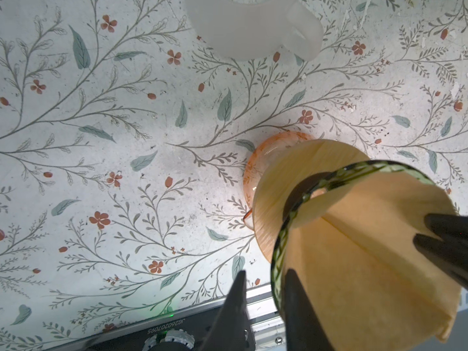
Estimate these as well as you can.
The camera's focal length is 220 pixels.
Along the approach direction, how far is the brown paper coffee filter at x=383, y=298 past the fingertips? 1.3 centimeters more.
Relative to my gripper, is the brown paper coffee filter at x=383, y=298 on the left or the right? Right!
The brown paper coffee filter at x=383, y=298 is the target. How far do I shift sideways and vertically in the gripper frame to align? Go 6.6 centimeters to the right and 3.1 centimeters down.
